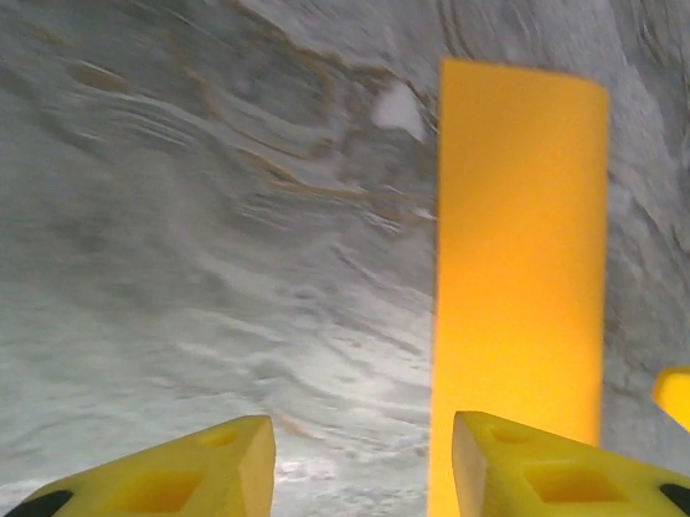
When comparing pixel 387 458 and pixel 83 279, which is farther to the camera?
pixel 387 458

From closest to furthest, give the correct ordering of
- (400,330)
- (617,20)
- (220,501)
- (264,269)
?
(220,501)
(264,269)
(400,330)
(617,20)

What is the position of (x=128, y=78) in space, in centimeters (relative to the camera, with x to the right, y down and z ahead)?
(-5.7, -4.7, 12.8)

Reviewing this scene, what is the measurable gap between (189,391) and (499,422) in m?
0.093

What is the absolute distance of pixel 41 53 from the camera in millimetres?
118

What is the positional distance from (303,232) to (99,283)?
0.060 metres

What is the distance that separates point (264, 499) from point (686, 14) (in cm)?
31.1

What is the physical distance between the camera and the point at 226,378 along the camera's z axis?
5.79 inches

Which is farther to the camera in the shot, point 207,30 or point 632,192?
point 632,192

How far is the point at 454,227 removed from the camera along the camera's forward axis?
186 millimetres

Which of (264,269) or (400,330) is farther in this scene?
(400,330)

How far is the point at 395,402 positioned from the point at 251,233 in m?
0.083

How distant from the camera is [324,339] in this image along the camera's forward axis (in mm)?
162

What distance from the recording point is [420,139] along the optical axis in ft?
0.573

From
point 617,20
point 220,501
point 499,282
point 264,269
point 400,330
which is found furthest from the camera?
point 617,20

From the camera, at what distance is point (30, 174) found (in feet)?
0.390

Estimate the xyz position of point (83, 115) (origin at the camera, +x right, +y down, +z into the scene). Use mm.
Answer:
(-66, -36, 123)

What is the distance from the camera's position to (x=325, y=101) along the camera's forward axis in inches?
6.12

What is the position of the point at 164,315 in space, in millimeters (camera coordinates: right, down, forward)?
(-50, 16, 137)

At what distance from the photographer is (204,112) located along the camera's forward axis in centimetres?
13.7

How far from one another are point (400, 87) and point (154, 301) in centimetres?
10.7

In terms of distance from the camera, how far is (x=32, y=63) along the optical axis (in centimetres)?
11.7

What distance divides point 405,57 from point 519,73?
0.057 m
